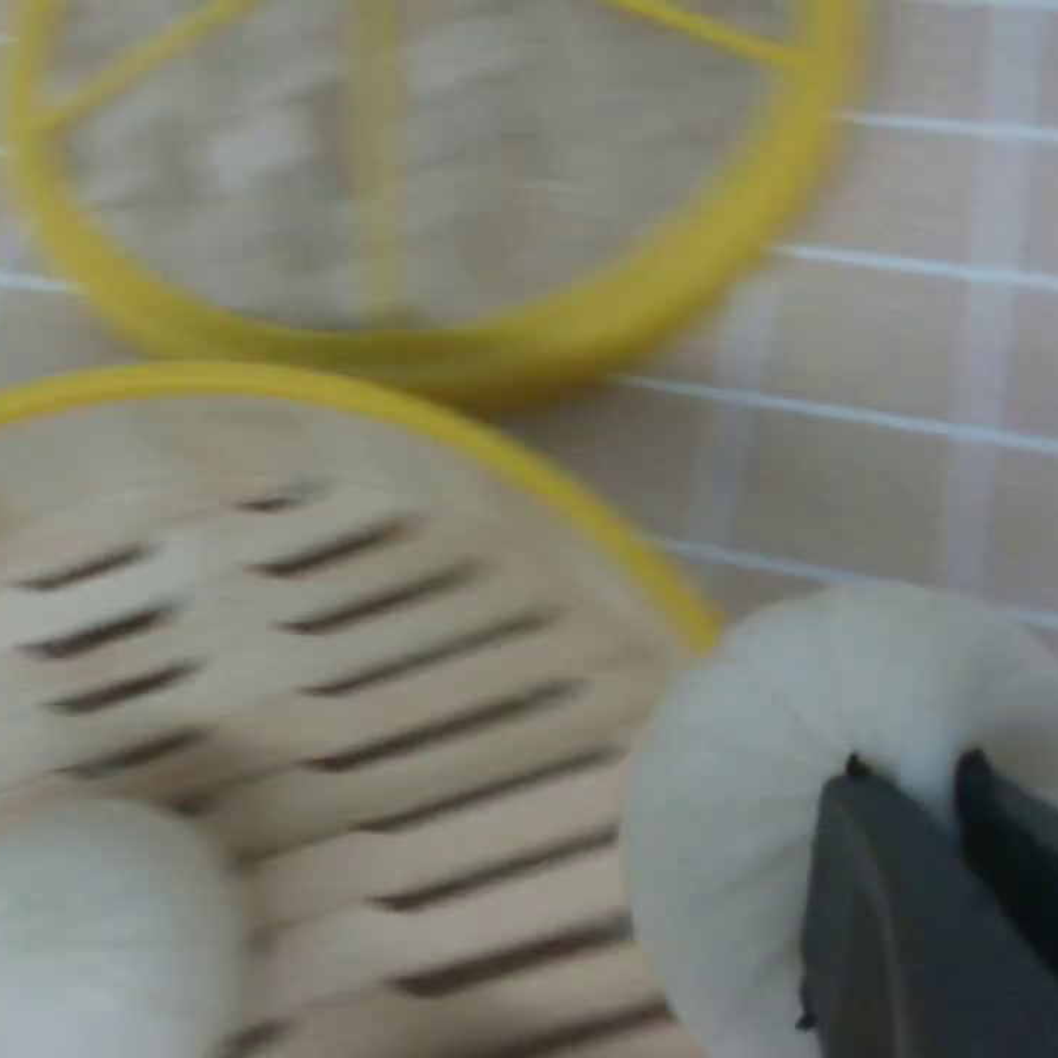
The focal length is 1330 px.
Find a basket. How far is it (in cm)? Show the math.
Position in the image: (428, 196)
Edges: (24, 204), (800, 204)
Size in the image = 800 − 24 = 776 px
True size ≈ 18.5 cm
Distance = focal length × true size ÷ size in the image = 1330 × 18.5 ÷ 776 = 31.7 cm
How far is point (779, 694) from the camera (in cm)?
11.7
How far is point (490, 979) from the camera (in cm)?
22.3
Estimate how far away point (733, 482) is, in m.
0.29
